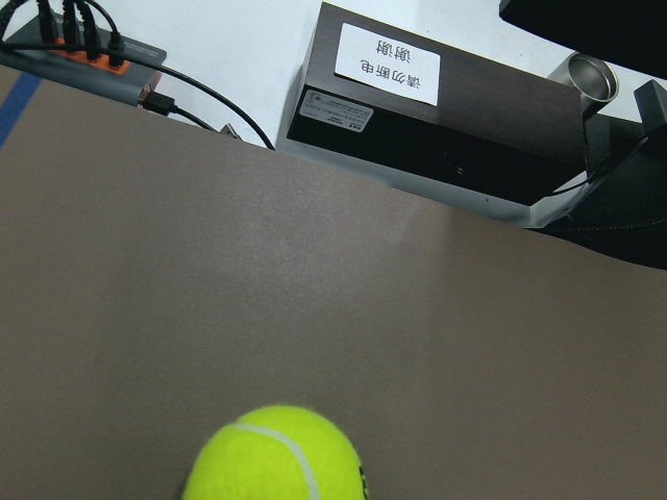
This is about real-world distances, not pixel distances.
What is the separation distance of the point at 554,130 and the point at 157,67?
30.6 centimetres

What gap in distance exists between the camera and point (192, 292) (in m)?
0.23

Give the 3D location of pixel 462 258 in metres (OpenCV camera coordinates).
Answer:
(0.074, 0.006, 0.276)

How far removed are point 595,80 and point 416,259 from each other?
1.060ft

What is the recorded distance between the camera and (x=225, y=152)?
0.847 feet

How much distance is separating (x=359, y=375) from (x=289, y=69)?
0.29 m

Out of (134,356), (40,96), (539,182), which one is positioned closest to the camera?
(134,356)

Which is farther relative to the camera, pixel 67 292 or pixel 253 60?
pixel 253 60

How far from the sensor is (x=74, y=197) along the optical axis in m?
0.23

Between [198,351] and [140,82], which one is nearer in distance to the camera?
[198,351]

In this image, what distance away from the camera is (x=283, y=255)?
247mm

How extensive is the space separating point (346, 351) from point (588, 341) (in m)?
0.15

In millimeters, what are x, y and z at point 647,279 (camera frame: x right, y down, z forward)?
(202, 20, 308)

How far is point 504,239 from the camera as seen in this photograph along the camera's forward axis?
28.9cm

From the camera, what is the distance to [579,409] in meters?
0.26

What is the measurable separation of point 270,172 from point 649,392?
25.2cm

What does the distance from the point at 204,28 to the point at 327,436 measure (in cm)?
36.2

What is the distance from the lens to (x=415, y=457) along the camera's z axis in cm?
22.8

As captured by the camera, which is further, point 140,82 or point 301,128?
point 301,128

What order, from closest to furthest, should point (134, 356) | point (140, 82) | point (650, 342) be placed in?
point (134, 356)
point (650, 342)
point (140, 82)

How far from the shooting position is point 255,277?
239 millimetres

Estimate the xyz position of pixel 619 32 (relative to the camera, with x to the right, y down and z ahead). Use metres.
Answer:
(0.177, -0.134, 0.297)

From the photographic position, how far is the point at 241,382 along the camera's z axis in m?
0.22
